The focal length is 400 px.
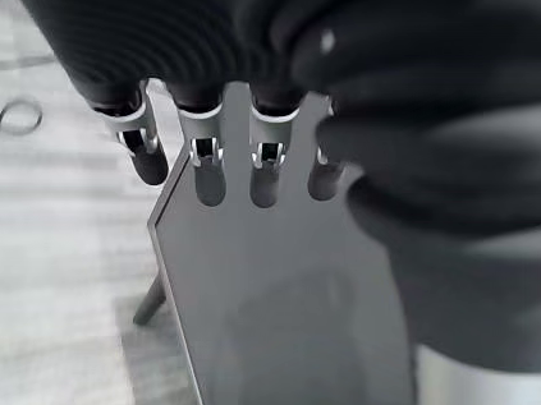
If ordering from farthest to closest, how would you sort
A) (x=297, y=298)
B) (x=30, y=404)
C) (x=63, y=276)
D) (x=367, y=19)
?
(x=63, y=276) → (x=30, y=404) → (x=297, y=298) → (x=367, y=19)

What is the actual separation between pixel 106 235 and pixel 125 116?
2.047ft

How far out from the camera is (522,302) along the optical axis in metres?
0.059

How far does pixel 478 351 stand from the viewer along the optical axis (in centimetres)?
6.7

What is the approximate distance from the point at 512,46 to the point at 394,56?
13mm

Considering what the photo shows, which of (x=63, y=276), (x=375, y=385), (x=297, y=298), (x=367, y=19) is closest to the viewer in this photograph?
(x=367, y=19)

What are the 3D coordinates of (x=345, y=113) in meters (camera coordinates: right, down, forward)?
(0.012, -0.014, 0.067)

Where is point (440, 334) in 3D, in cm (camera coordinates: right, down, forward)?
(3.0, 2.3, 7.0)

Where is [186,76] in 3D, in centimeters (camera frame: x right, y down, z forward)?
(-1.8, -2.7, 9.0)

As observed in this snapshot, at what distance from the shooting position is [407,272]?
67 millimetres

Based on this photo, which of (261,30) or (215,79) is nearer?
(261,30)

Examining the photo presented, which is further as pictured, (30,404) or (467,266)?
(30,404)

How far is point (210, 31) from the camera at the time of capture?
76mm

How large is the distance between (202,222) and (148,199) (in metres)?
0.391

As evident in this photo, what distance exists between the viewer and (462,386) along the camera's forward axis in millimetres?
71

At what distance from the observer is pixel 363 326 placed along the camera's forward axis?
9.81 inches

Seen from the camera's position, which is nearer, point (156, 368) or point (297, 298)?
point (297, 298)

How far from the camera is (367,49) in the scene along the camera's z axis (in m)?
0.057

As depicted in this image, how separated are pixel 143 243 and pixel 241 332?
41.9cm

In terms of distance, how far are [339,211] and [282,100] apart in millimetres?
148

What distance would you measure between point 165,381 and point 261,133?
22.56 inches

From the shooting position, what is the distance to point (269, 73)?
0.088m

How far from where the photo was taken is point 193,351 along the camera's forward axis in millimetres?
450
